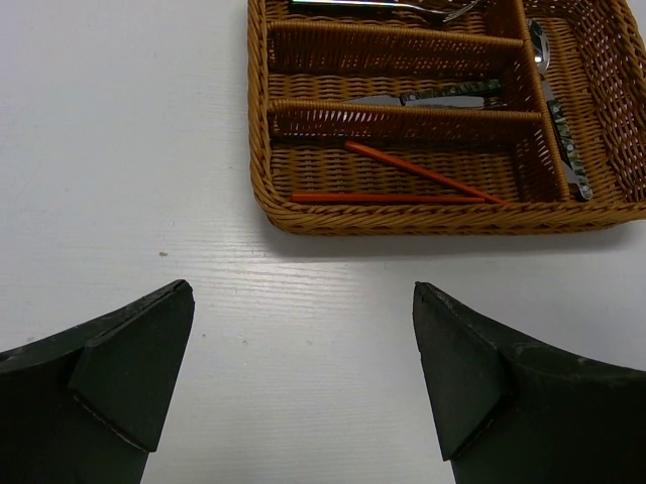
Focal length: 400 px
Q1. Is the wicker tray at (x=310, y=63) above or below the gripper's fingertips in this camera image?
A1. Above

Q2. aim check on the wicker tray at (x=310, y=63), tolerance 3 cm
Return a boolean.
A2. False

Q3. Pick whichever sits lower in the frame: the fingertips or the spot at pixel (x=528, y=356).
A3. The spot at pixel (x=528, y=356)

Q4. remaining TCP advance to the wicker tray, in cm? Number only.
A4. 31.4

